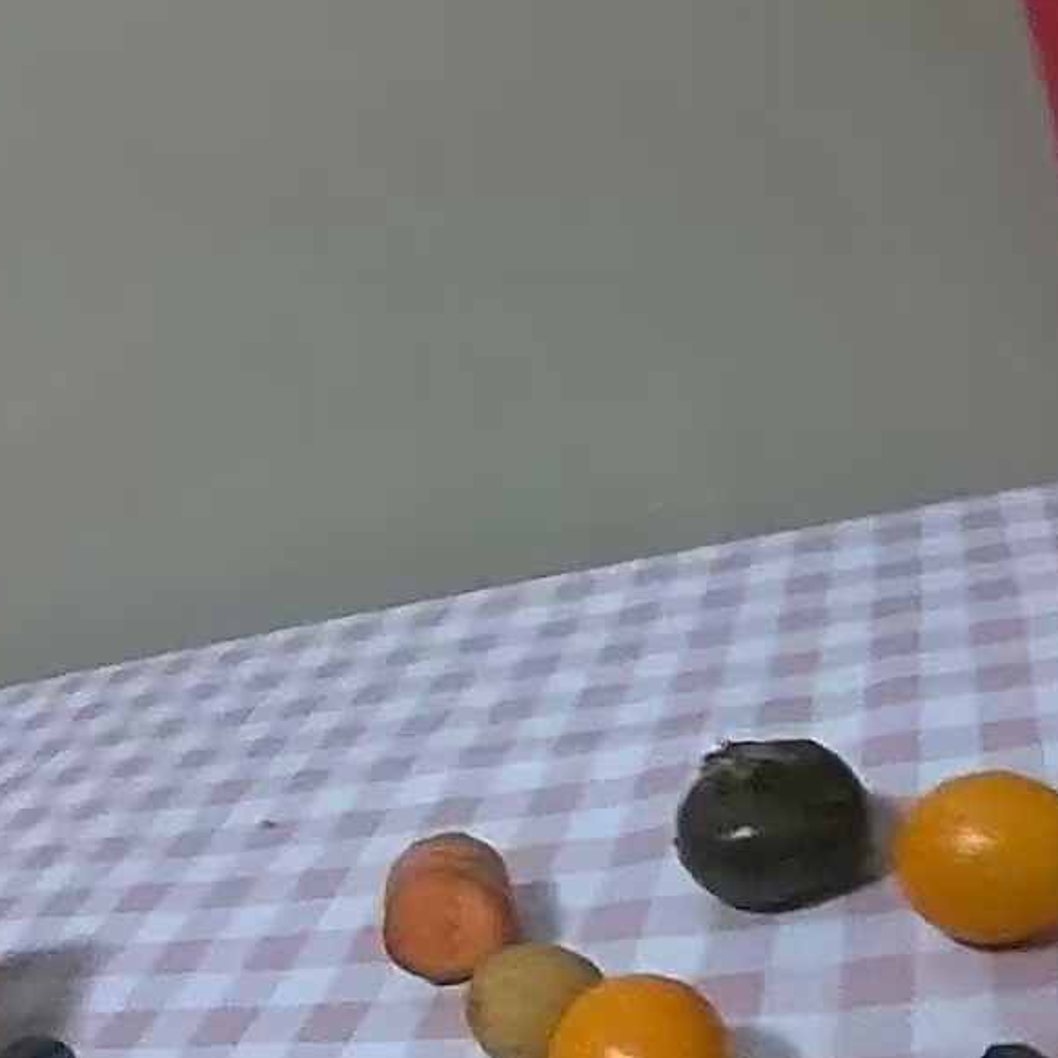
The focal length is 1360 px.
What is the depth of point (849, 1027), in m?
0.241
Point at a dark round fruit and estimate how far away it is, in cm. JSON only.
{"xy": [778, 824], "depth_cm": 27.3}
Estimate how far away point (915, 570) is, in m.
0.416
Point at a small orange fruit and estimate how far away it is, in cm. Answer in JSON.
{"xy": [636, 1046], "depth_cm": 21.7}
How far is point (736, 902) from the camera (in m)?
0.282
